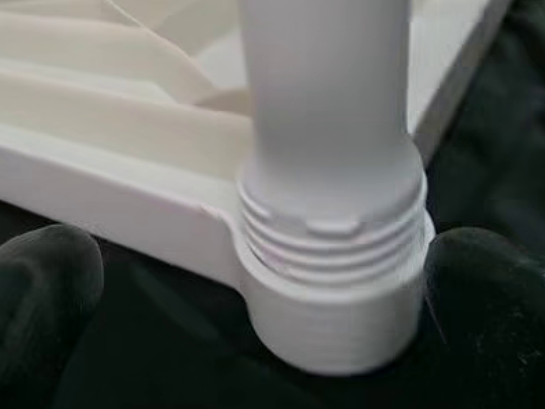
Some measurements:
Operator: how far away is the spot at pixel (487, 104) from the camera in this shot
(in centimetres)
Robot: 32 cm
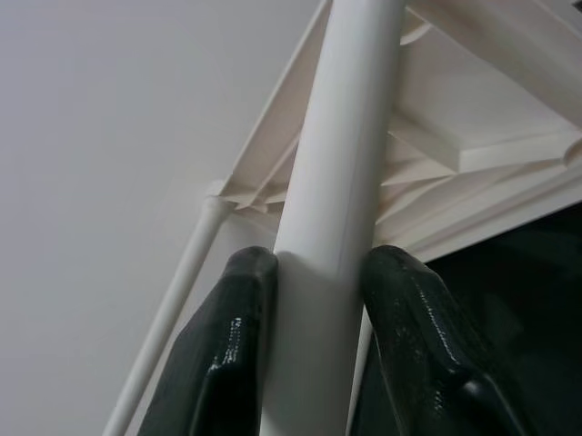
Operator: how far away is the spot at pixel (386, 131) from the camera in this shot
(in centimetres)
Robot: 12 cm
